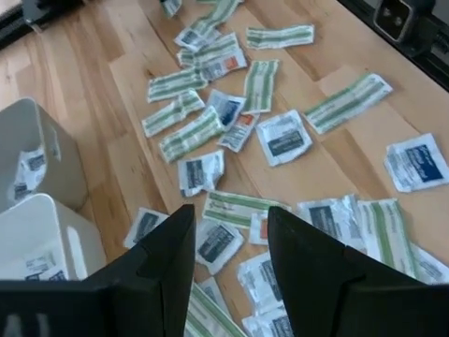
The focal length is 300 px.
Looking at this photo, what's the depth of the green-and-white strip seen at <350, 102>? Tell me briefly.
About 0.328 metres from the camera.
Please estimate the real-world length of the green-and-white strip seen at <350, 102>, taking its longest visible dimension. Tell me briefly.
close to 0.089 metres
